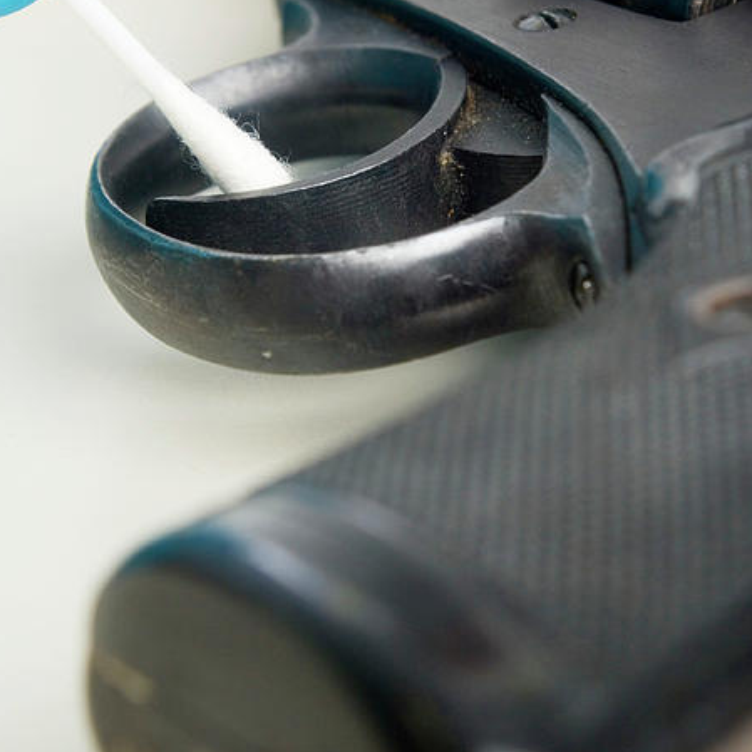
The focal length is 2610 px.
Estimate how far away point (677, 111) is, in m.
0.220
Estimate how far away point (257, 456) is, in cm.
22.8
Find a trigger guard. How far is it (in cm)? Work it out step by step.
Location: (359, 223)
Edge pixels: (92, 238), (615, 193)
Apparent span = √((615 − 92)² + (238 − 193)²) = 525 px
Actual span ≈ 4.6 cm
Distance from the camera = focal length × actual span / apparent span = 2610 × 4.6 / 525 = 22.9 cm
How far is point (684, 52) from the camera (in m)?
0.230
